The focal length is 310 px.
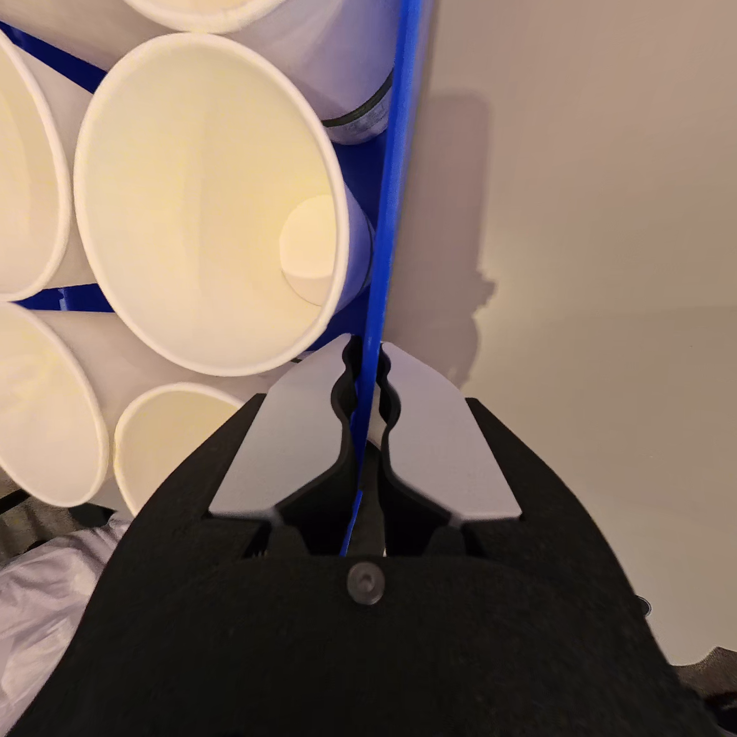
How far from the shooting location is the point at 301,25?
0.266 feet

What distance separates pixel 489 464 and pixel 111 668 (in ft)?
0.236

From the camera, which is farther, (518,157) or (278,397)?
(518,157)

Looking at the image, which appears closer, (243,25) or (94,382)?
(243,25)

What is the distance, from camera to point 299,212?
0.159 m

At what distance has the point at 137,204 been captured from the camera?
103 millimetres

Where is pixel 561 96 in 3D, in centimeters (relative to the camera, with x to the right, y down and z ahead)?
(9.8, -13.8, 15.7)

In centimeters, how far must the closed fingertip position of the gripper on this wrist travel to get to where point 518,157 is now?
13.8

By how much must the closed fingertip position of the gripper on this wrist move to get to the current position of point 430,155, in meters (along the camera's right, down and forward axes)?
(0.037, -0.113, 0.036)

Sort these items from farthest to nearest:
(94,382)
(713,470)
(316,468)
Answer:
(713,470)
(94,382)
(316,468)

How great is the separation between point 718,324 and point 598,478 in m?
0.125

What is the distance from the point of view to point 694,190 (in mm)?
159

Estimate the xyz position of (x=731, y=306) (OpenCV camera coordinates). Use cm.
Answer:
(20.5, -3.5, 17.5)

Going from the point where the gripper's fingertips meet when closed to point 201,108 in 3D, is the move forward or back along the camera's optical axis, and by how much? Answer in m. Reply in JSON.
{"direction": "back", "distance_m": 0.052}

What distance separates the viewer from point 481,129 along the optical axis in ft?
0.556

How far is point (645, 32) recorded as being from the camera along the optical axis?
0.142 metres

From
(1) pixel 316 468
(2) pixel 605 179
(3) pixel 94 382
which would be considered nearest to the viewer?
(1) pixel 316 468

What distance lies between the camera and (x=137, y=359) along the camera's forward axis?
0.421 ft

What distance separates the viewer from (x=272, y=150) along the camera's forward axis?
0.359ft

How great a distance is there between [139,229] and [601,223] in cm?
22.2

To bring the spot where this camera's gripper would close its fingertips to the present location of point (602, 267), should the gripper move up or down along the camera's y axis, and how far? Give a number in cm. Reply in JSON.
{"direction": "up", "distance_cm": 4.9}

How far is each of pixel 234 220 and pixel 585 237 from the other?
0.616 feet

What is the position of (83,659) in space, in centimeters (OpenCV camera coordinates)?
(-4.0, 4.1, 4.3)

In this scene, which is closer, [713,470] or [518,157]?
[518,157]

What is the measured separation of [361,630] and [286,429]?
0.048m

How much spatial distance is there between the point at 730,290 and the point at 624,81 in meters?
0.125

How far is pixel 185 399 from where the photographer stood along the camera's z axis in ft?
0.407
